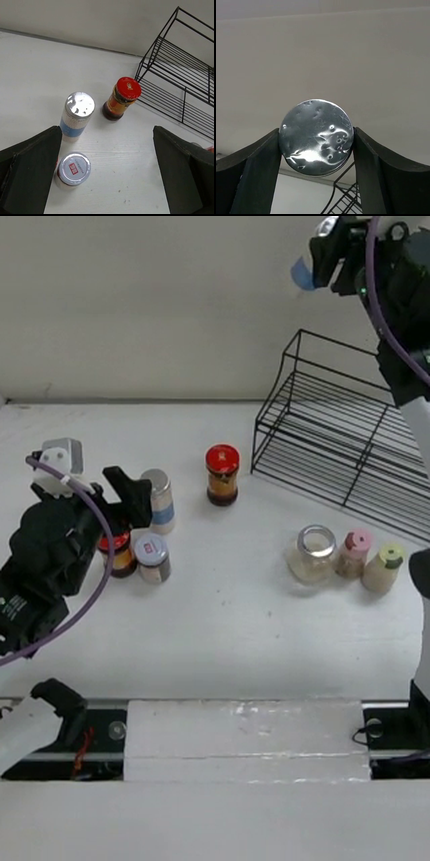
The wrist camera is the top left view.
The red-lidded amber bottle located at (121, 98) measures 5cm across.
